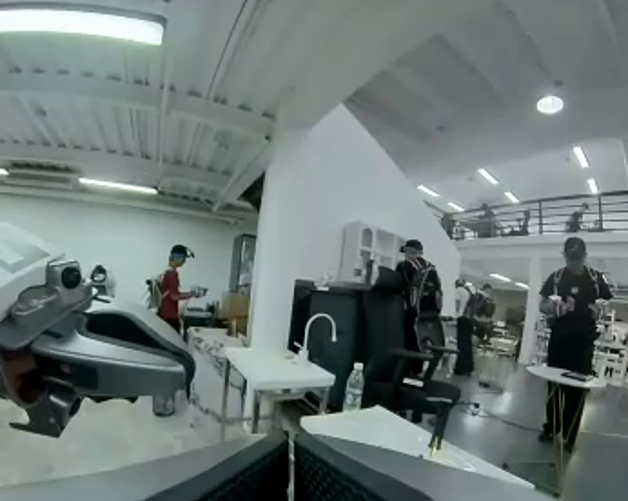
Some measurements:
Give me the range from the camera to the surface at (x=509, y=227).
19.4 ft
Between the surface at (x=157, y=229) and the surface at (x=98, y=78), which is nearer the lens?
the surface at (x=98, y=78)
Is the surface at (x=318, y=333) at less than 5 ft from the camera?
no
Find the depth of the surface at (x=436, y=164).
21.5 ft
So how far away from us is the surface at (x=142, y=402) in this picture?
6.8 ft
